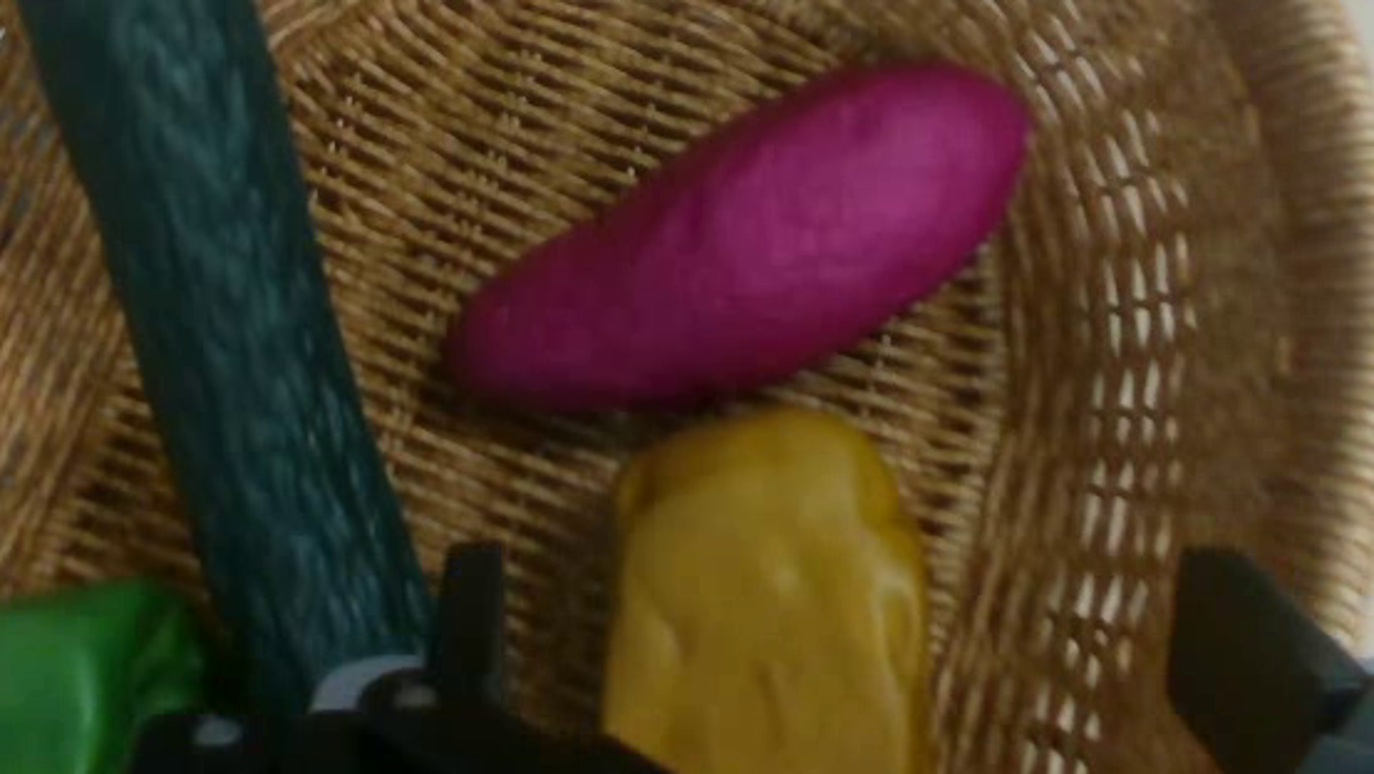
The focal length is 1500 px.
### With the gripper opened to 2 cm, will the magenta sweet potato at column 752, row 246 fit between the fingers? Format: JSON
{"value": false}

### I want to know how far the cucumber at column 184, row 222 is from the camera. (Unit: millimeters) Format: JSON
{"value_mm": 233}

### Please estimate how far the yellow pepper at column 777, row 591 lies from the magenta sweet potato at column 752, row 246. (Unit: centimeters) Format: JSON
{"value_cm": 6.0}

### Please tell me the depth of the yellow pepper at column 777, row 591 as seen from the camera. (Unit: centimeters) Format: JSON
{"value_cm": 23.8}

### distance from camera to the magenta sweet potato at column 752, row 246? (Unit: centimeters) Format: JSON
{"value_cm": 26.1}

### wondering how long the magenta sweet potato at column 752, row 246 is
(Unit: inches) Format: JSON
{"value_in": 4.3}

